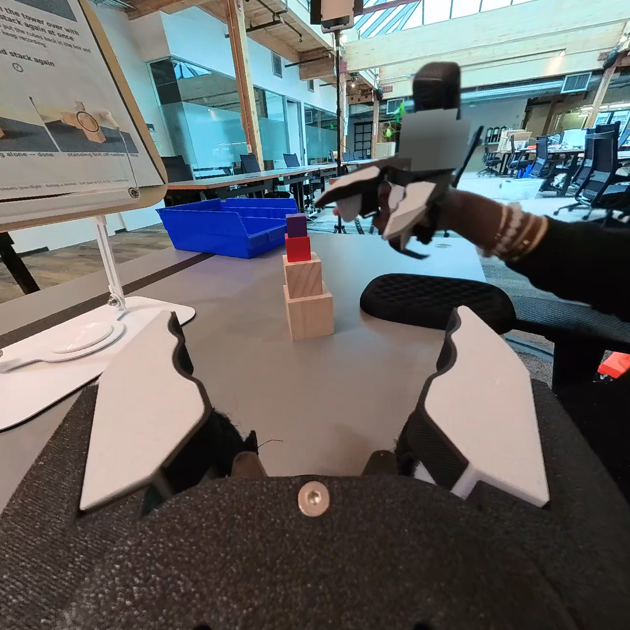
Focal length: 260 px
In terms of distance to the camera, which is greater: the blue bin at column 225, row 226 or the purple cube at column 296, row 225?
the blue bin
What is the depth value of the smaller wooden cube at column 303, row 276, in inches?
11.1 inches
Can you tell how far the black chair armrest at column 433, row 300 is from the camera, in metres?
0.336 metres
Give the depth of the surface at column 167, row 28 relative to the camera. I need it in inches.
157.7 inches
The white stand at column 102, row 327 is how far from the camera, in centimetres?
33.9 centimetres
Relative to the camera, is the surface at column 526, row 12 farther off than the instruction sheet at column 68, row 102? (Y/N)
Y
